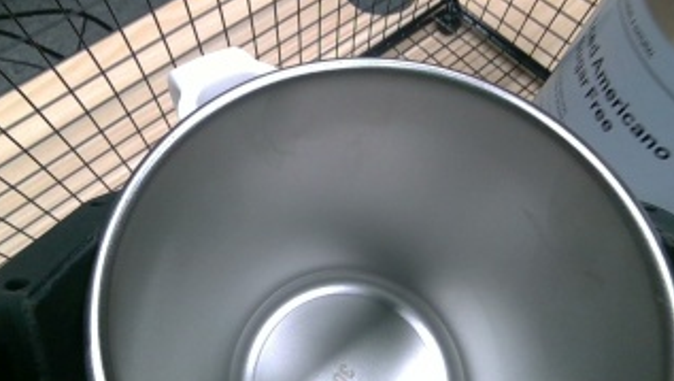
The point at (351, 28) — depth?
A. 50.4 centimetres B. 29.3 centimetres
B.
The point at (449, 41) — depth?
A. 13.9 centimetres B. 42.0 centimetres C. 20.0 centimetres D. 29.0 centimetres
D.
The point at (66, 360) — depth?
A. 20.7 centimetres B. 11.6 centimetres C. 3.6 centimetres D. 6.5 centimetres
D.
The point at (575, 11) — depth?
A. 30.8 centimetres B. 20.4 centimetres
A.
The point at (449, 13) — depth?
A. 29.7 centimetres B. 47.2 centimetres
A.
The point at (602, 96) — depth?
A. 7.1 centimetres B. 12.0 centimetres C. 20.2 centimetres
B.
